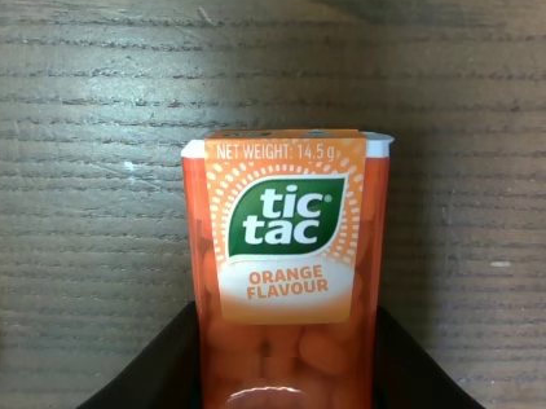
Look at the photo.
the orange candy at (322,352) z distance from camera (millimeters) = 77
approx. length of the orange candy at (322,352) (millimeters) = 10
